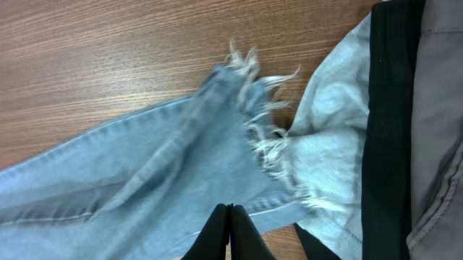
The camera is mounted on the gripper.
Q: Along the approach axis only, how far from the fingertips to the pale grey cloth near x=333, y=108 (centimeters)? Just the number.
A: 8.9
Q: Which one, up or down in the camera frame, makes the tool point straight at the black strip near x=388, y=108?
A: up
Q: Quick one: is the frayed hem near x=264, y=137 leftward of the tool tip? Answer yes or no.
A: No.
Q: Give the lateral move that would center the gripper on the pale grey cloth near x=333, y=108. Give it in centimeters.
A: right by 7.5
